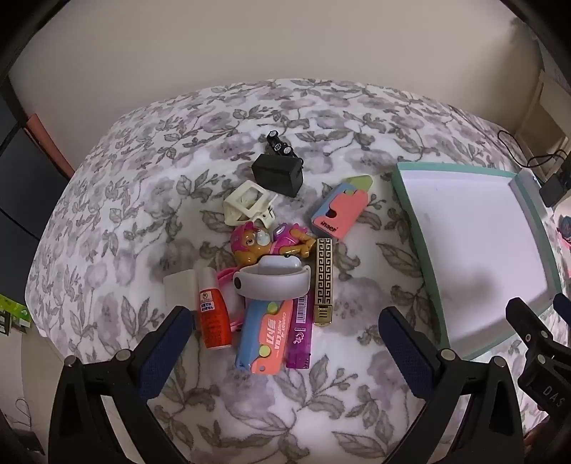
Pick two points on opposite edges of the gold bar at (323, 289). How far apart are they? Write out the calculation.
Actual span ≈ 8.0 cm
Edges: (323, 237), (323, 326)
Span in pixels = 326 - 237 = 89 px
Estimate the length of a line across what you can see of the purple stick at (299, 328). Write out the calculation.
Actual span ≈ 2.0 cm
Edges: (289, 328), (312, 330)
Span in pixels = sqrt((312 - 289)^2 + (330 - 328)^2) = 23 px
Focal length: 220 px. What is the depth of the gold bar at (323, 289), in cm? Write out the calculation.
Depth = focal length * actual span / span in pixels = 220 * 8.0 / 89 = 19.8 cm
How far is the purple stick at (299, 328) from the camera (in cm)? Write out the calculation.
Depth = focal length * actual span / span in pixels = 220 * 2.0 / 23 = 19.1 cm
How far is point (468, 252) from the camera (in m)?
0.19
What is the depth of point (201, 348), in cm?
18.8
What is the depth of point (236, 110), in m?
0.36
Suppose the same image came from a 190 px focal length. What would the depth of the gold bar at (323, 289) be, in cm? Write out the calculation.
Depth = focal length * actual span / span in pixels = 190 * 8.0 / 89 = 17.1 cm
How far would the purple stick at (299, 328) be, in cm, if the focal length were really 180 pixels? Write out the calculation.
Depth = focal length * actual span / span in pixels = 180 * 2.0 / 23 = 15.7 cm
